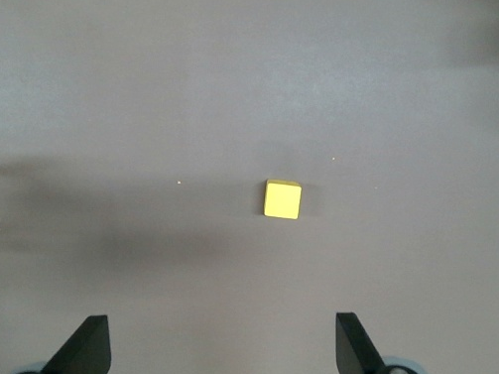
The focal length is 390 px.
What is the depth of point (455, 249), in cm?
61.8
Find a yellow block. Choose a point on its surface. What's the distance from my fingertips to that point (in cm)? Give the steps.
Where the fingertips would meet: pixel (223, 320), depth: about 16.4 cm
Yellow block: pixel (281, 199), depth: about 56.9 cm
Forward = object depth - fingertip depth = 56.9 - 16.4 = 40.5 cm
Right of the fingertips: about 5.9 cm
Down from the fingertips: about -3.2 cm
Straight-line distance = sqrt(forward^2 + right^2 + down^2) = sqrt(40.5^2 + 5.9^2 + (-3.2)^2) = 41.1 cm
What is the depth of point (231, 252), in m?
0.632
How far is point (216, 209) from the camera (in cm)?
62.2
